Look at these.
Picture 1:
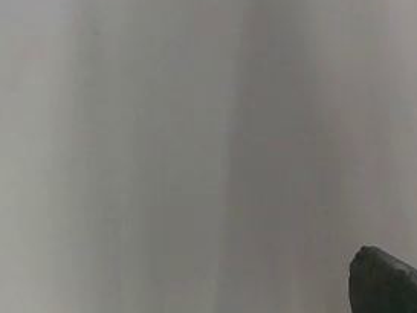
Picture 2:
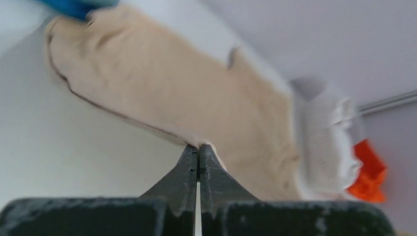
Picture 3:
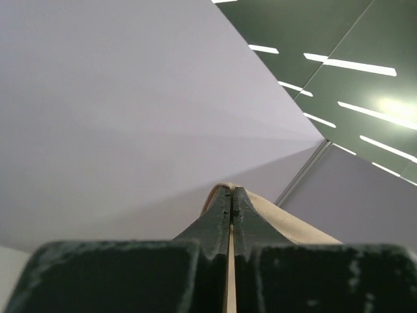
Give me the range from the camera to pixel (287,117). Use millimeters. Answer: roughly 1119 millimetres
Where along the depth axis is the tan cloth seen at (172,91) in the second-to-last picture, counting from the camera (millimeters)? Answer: roughly 528 millimetres
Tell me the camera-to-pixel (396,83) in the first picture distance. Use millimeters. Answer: roughly 457 millimetres
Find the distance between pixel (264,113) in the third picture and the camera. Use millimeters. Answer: roughly 1066 millimetres
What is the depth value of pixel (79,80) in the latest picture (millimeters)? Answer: roughly 786 millimetres
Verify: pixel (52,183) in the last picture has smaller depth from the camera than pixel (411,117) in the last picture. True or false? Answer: true
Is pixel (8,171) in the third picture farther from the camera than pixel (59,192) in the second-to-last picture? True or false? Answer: true
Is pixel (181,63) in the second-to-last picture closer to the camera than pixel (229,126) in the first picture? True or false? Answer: false
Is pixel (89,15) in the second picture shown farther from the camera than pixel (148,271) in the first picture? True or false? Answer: true
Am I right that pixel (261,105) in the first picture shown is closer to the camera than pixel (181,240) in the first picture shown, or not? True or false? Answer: false
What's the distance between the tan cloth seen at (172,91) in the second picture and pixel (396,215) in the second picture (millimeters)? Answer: roughly 743 millimetres
